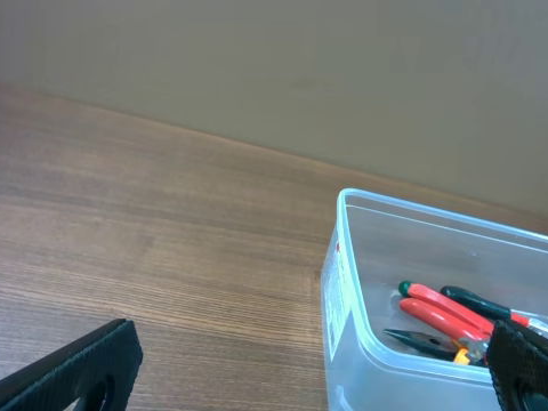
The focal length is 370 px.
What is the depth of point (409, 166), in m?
0.64
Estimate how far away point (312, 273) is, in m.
0.38
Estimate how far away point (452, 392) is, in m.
0.21
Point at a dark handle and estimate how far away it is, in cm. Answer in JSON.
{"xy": [488, 308], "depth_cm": 37.0}
